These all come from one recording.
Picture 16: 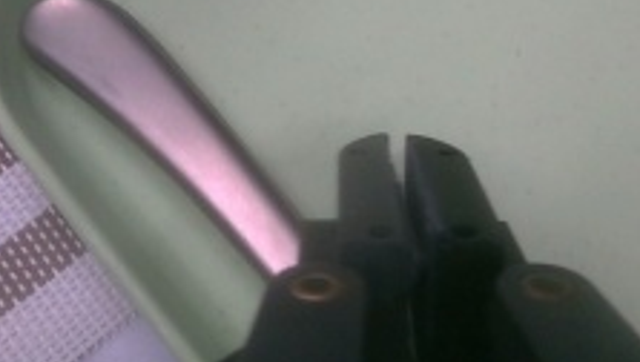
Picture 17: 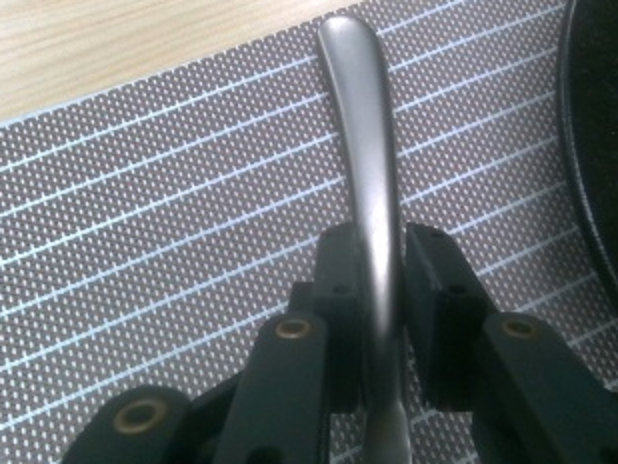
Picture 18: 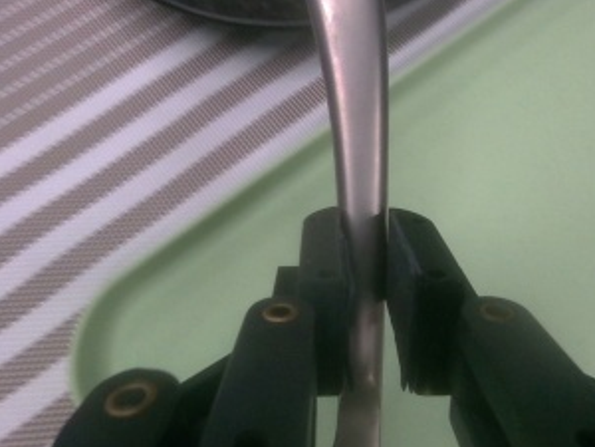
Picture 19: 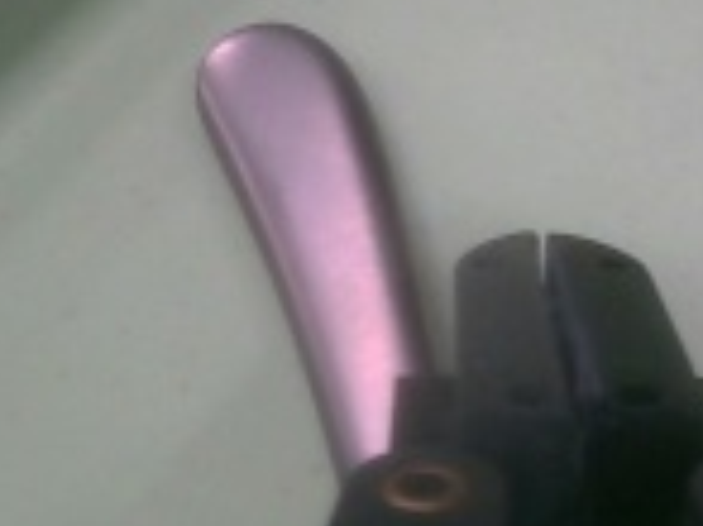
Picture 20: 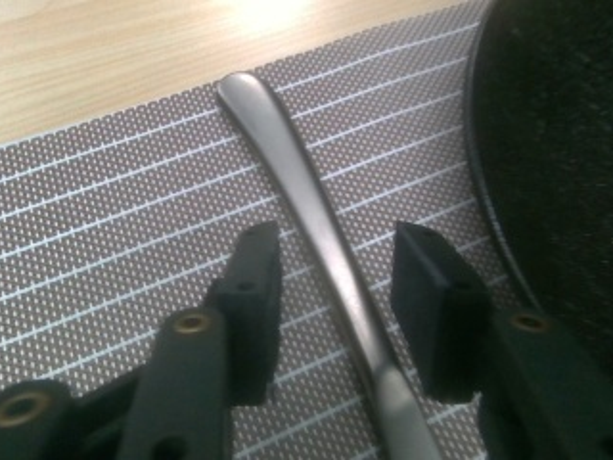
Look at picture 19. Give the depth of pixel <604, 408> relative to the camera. About 7.6 centimeters.
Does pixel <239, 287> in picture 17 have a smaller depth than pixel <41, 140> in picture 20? Yes.
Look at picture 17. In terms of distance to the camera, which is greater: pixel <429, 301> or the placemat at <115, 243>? The placemat at <115, 243>.
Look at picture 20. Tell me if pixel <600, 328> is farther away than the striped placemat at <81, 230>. No.
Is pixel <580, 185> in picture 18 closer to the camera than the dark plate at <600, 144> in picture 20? No.
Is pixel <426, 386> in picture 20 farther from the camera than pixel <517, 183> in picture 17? No.
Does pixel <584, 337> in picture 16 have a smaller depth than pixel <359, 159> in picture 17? Yes.
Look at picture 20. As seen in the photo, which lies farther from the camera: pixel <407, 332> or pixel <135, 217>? Pixel <135, 217>.
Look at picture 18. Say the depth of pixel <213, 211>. About 16.8 centimeters.
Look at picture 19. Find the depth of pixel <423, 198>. About 12.4 centimeters.
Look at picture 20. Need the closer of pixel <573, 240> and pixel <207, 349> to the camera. Pixel <207, 349>.
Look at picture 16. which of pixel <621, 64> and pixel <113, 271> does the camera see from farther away Pixel <621, 64>.
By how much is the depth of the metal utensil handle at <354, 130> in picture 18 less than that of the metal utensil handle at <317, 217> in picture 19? 2.7 centimeters.
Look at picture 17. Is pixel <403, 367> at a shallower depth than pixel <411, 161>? Yes.
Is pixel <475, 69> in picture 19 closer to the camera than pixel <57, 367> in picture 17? No.
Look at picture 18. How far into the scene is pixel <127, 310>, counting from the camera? About 16.7 centimeters.
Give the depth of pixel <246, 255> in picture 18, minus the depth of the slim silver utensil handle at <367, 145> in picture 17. 7.1 centimeters.
